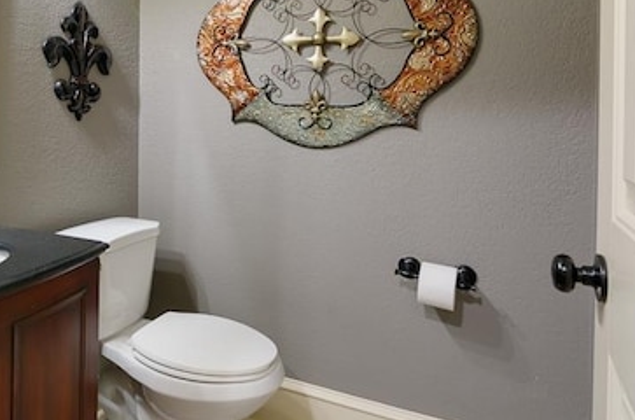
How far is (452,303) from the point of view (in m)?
1.48

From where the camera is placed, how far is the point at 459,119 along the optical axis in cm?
149

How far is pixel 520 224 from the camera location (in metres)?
1.48

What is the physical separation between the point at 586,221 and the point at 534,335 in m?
0.38

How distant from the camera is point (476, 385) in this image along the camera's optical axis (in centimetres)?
160

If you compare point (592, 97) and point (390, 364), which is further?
point (390, 364)

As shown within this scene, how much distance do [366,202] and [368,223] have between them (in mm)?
74

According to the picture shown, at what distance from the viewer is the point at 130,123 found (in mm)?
1826

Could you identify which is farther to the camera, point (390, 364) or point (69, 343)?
point (390, 364)

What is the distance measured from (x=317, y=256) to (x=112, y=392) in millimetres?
851

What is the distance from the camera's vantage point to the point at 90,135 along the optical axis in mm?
1646

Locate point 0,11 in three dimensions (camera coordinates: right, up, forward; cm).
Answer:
(-100, 63, 126)

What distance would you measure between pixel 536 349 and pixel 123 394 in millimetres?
1337

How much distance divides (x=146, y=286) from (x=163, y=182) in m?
0.46

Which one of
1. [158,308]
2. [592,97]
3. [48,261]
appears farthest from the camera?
[158,308]

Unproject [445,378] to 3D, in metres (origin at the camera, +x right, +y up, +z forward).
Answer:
(0.40, -0.54, 1.63)

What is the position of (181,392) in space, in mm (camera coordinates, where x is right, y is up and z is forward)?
(-386, -494, 1287)

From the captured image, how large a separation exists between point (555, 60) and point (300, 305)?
3.86 ft

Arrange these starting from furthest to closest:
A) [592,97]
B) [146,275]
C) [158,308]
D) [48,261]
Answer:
[158,308]
[146,275]
[592,97]
[48,261]

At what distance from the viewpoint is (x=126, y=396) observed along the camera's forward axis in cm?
156

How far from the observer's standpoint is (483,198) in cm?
151

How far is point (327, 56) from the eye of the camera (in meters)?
1.58

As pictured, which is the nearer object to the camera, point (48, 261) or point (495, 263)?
point (48, 261)
